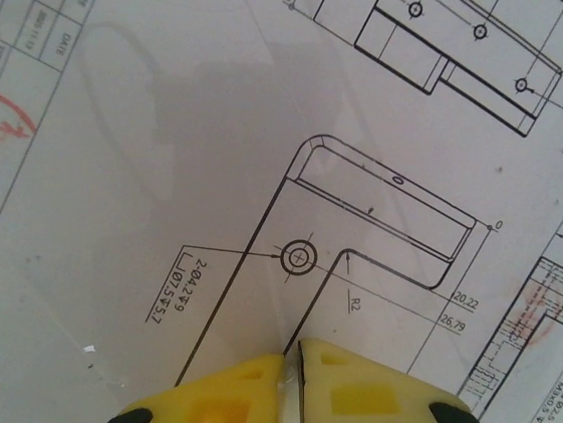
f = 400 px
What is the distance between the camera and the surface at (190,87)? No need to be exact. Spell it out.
Three inches
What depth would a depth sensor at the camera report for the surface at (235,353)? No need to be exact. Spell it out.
Four inches
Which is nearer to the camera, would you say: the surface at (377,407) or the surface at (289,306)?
The surface at (377,407)
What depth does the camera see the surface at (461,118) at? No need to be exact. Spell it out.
Three inches
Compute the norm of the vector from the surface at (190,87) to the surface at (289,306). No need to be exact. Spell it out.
Two inches
